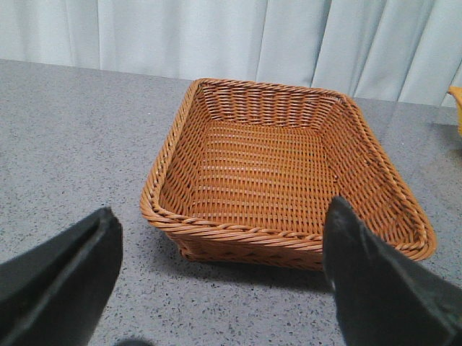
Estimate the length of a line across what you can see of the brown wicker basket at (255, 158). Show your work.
Real size ≈ 24.2 cm
Edges: (153, 165), (406, 184)
Size in pixels = √((406 - 153)² + (184 - 165)²) = 254 px
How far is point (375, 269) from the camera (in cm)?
8.4
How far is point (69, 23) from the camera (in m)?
0.672
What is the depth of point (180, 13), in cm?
66.9
